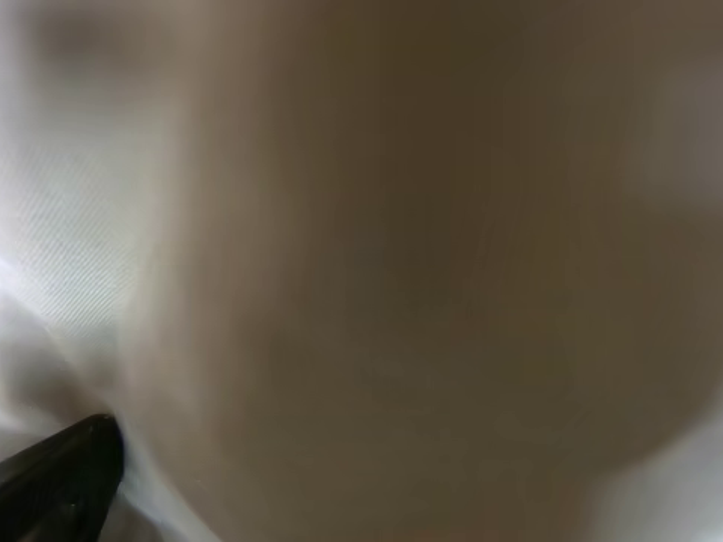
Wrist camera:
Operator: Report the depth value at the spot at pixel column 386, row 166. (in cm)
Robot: approx. 8.4 centimeters
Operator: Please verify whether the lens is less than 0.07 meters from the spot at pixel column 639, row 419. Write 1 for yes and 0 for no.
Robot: 0
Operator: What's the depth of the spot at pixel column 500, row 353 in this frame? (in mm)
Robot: approx. 92 millimeters
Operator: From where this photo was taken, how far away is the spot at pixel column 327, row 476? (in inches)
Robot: approx. 4.2 inches
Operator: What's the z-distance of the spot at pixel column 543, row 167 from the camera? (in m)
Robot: approx. 0.082 meters
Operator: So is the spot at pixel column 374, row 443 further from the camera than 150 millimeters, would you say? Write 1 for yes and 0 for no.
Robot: 0
